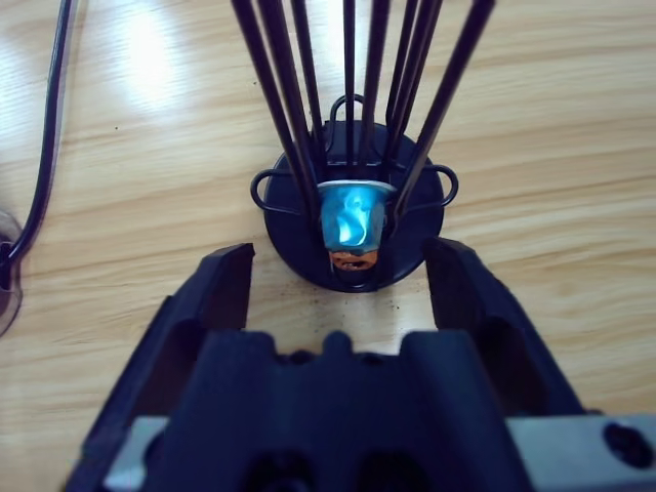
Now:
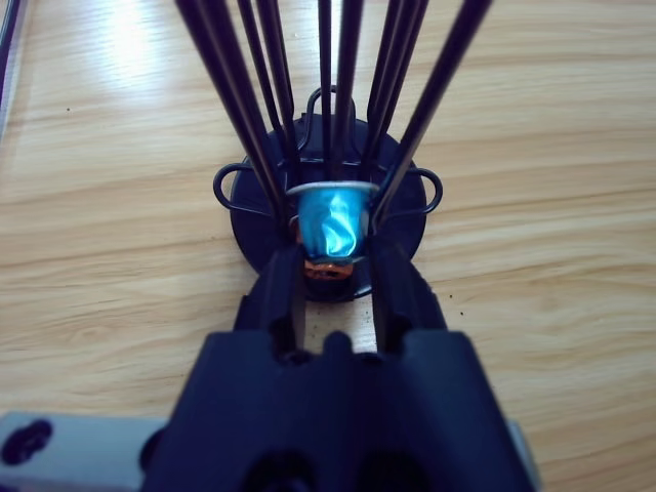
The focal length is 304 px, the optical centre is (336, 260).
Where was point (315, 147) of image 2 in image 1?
[338, 151]
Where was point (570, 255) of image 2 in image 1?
[587, 241]
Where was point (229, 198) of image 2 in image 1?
[263, 200]
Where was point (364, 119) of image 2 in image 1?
[382, 122]
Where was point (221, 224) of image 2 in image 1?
[257, 225]
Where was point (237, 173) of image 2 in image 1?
[269, 178]
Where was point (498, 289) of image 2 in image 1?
[517, 276]
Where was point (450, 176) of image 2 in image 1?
[466, 172]
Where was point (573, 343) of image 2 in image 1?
[593, 326]
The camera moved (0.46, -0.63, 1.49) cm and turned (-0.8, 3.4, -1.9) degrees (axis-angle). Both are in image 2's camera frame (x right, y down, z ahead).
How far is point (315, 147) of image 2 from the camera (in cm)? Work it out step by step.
Same point in image 1: (338, 151)
Lens distortion: small
Without the rotation = (338, 151) rotated by (0.8, -3.4, 1.9) degrees = (324, 146)
Parallax in x = 324 − 315 = 9 px, too small to triangulate
Estimated depth ≈ 17.4 cm
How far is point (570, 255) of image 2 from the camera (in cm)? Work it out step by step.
Same point in image 1: (587, 241)
Lens distortion: small
Without the rotation = (587, 241) rotated by (0.8, -3.4, 1.9) degrees = (559, 245)
Parallax in x = 559 − 570 = -11 px
Pixels from centre = 559 − 336 = 223 px
Depth = (focal length × move right − pixels from centre × move ahead) / parallax = (304 × 0.46 − 223 × 1.49) / (-11) = (139.84 − 332.27) / (-11) = -192.43 / (-11) = 17.5 cm
